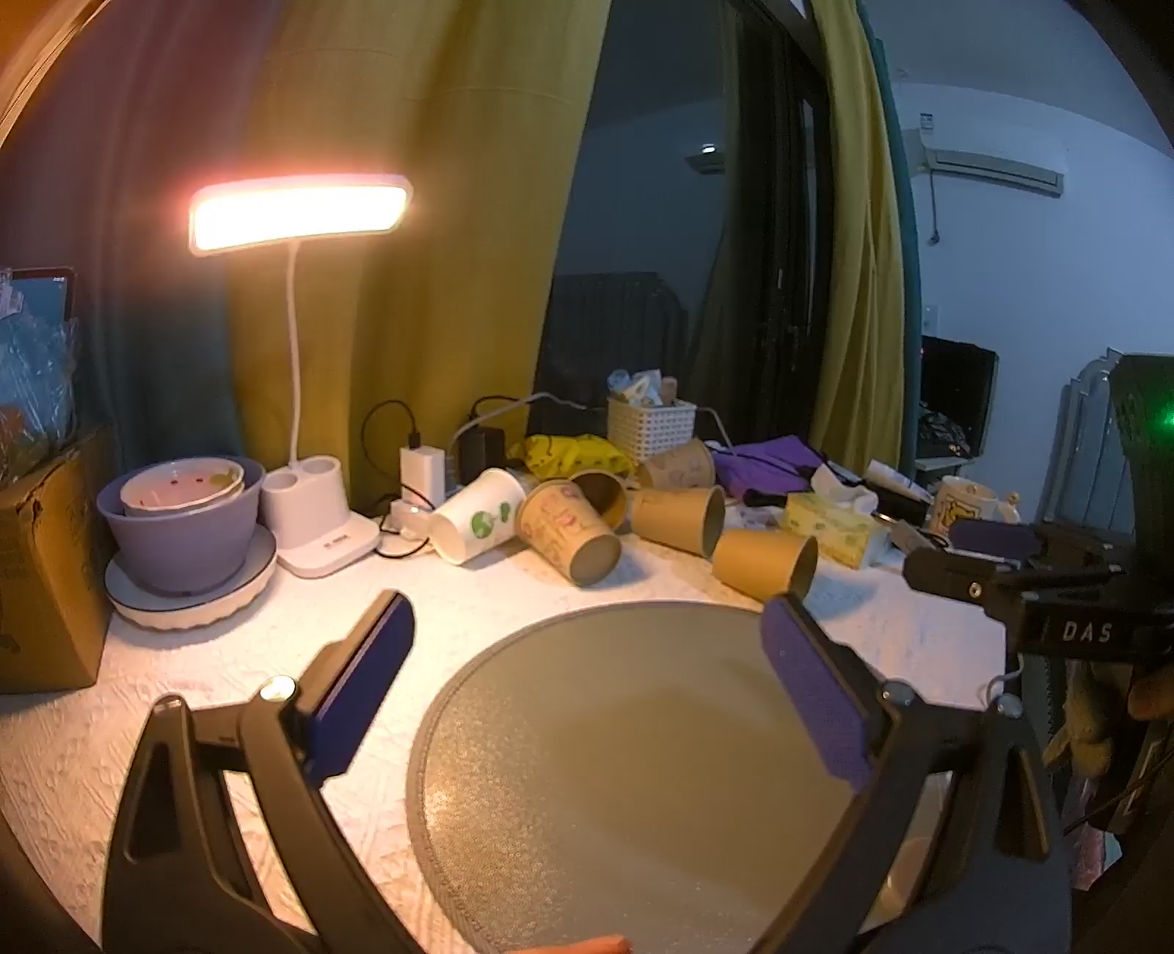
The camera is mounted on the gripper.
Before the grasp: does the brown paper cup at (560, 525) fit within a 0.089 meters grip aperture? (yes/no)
yes

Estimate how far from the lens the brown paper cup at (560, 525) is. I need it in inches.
15.0

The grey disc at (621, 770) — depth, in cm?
20.4

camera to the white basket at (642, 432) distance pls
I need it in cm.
56.2

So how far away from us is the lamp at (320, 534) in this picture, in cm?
37.1

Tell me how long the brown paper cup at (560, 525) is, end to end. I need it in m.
0.100

